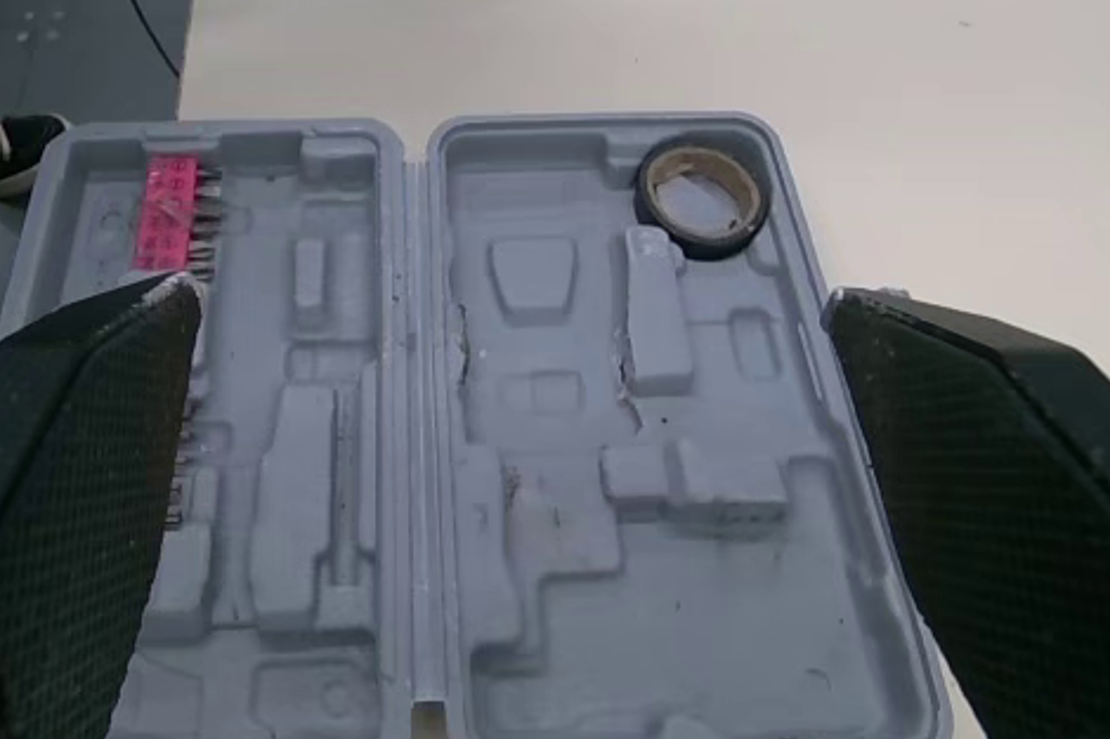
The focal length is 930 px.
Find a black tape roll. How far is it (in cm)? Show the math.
Location: (681, 157)
Edges: (645, 157), (753, 238)
Size in the image = √((753 - 645)² + (238 - 157)²) = 135 px
Physical size ≈ 4.4 cm
Distance = focal length · physical size / size in the image = 930 · 4.4 / 135 = 30.3 cm
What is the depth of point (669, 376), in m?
0.268
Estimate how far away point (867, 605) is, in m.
0.240
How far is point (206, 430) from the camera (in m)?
0.267
